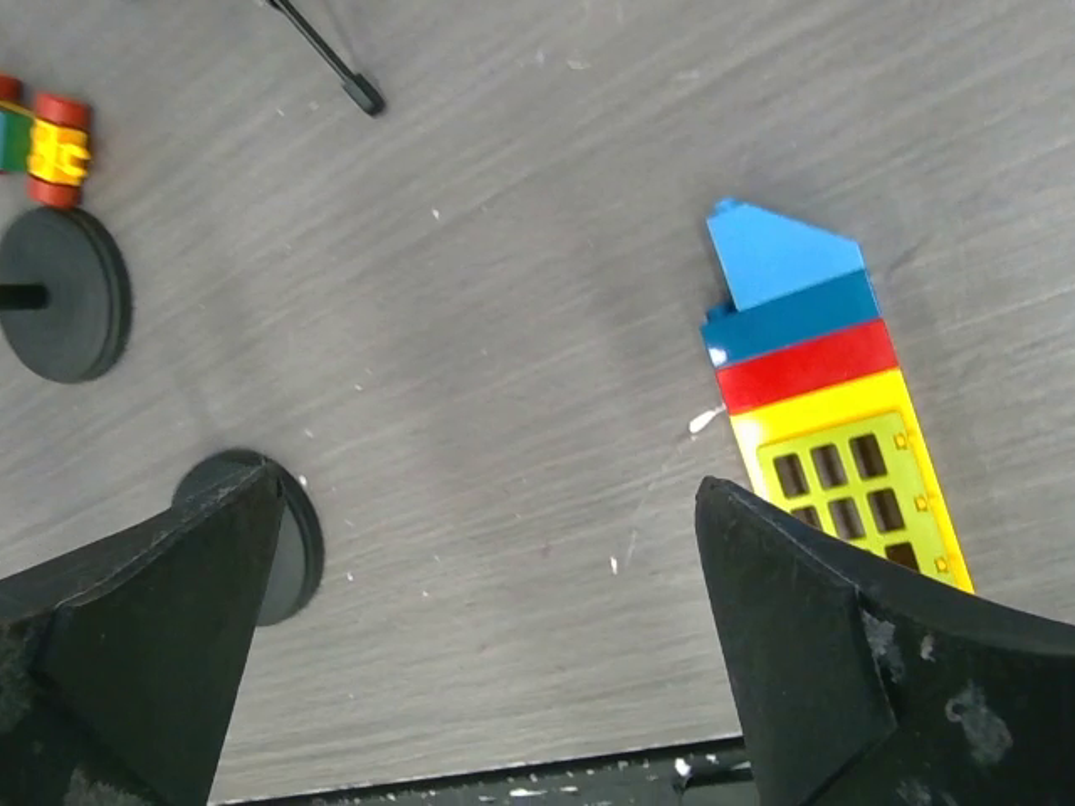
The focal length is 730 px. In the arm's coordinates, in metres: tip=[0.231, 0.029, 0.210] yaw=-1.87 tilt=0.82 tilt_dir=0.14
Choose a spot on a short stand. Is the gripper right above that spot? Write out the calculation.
Short stand: at (298, 563)
Going straight down, the gripper lands at: (675, 381)
Gap right in the image ≈ -0.205 m
Gap up in the image ≈ -0.115 m
Image right, in the arm's axes = (cos(yaw), sin(yaw)) = (cos(-1.87), sin(-1.87)) = (-0.295, -0.956)
Image up, in the arm's axes = (-sin(yaw), cos(yaw)) = (0.956, -0.295)
Move = gap right × image right + gap up × image up = -0.205 × (-0.295, -0.956) + (-0.115) × (0.956, -0.295) = (-0.049, 0.230) m
New position = tip + move = (0.231, 0.029) + (-0.049, 0.230) = (0.182, 0.259) m
Distance to move = √((-0.049)² + 0.230²) = 0.235 m
Lined up (within 0.02 m)? 0.235 ≥ 0.02, so no
